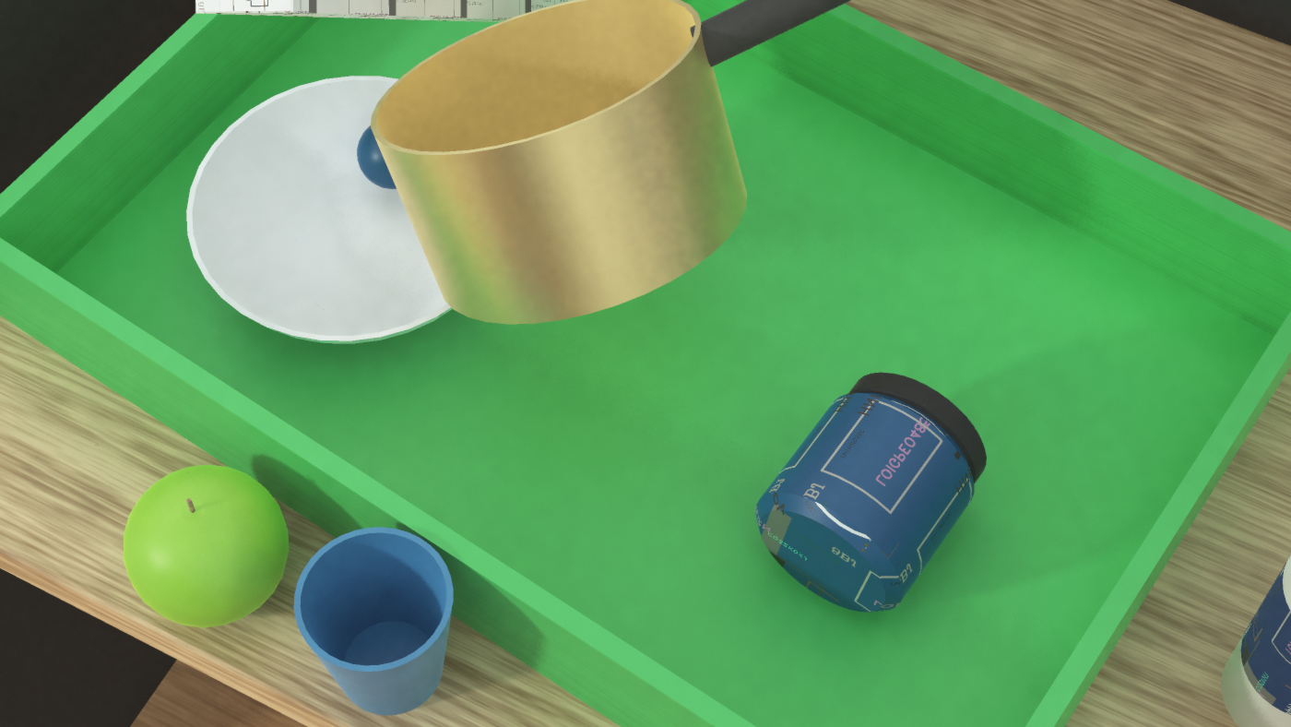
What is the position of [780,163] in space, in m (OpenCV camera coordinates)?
(0.078, -0.115, 1.186)

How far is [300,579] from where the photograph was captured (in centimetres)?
96.0

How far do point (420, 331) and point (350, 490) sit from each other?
6.12 inches

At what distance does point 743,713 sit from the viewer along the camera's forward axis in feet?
3.302

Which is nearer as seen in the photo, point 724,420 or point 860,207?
point 724,420

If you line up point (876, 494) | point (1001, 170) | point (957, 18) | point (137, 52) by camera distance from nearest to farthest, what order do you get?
1. point (876, 494)
2. point (1001, 170)
3. point (957, 18)
4. point (137, 52)

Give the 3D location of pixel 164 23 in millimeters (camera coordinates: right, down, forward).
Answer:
(-317, -224, 1354)

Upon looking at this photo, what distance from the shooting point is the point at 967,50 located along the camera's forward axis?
48.64 inches

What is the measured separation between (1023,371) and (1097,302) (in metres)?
0.064

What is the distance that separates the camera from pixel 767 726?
39.48 inches

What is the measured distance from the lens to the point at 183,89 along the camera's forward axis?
1.159 metres

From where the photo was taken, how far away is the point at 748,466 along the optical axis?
1.080 metres

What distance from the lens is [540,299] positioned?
98.1cm

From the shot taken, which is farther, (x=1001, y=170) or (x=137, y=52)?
(x=137, y=52)

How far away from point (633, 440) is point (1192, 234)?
0.320 meters

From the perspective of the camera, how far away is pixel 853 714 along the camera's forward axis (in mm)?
1006

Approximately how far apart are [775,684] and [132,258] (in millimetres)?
434
